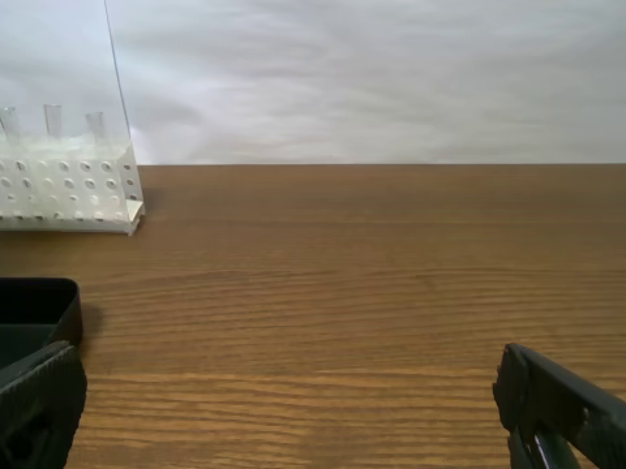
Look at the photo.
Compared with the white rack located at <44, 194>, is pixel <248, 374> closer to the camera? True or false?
true
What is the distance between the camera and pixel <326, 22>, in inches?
It's about 21.0 in away.
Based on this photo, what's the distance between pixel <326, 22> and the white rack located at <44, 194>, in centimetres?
Around 38.7 cm, point to point.
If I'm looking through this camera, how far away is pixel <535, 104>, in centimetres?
It's roughly 60.8 cm from the lens.
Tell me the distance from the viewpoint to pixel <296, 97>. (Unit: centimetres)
Pixel <296, 97> sits about 58.0 cm away.
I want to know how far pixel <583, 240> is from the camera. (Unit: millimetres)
Looks like 480 mm.
